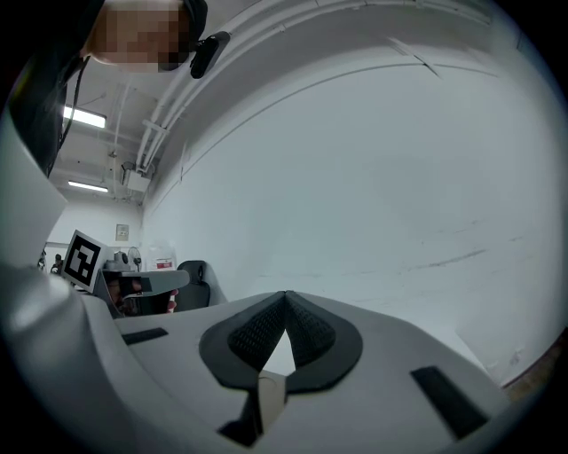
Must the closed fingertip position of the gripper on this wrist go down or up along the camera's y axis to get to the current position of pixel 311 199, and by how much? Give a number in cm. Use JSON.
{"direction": "up", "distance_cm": 17.2}

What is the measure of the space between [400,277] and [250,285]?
0.69 meters

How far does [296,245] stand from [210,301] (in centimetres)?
83.1

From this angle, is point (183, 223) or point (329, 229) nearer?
point (329, 229)

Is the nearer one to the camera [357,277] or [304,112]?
[357,277]

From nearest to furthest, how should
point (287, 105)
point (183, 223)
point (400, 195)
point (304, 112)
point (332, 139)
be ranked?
point (400, 195) < point (332, 139) < point (304, 112) < point (287, 105) < point (183, 223)

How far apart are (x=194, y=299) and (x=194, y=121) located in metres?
2.46

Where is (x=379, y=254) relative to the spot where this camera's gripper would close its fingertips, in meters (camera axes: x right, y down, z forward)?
(0.347, 0.046, 0.313)

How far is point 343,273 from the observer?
0.47 meters

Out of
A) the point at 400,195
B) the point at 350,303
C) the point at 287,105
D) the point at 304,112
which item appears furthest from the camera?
the point at 287,105

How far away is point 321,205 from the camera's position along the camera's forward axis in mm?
542

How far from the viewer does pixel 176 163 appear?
1619mm

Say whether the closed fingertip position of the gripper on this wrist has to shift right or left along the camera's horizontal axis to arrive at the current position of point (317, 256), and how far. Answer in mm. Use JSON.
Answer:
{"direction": "right", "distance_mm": 139}

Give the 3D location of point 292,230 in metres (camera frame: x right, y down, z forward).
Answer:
(0.033, 0.020, 0.597)

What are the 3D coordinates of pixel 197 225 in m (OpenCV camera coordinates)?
(-0.743, -0.007, 1.021)

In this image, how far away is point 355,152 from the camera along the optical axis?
486 millimetres

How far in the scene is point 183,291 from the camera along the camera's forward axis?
0.86 m

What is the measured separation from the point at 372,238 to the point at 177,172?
2275 mm

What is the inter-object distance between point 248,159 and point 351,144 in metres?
0.60

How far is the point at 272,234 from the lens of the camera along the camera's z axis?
646 mm

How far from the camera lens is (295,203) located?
1.971ft

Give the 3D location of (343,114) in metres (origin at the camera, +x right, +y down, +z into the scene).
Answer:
(0.285, -0.551, 0.516)

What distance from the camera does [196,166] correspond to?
1.18 metres

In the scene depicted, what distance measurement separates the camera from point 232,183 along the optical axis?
0.84m

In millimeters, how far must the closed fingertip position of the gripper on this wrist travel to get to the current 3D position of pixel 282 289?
543

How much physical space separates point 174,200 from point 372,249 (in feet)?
6.72

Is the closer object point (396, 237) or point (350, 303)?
point (396, 237)
